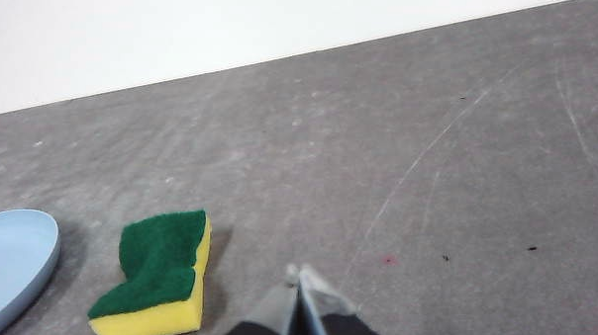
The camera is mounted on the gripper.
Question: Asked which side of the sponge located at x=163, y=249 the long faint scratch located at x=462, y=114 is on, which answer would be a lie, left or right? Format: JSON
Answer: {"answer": "left"}

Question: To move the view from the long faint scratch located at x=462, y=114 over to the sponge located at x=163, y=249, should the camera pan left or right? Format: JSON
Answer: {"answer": "left"}

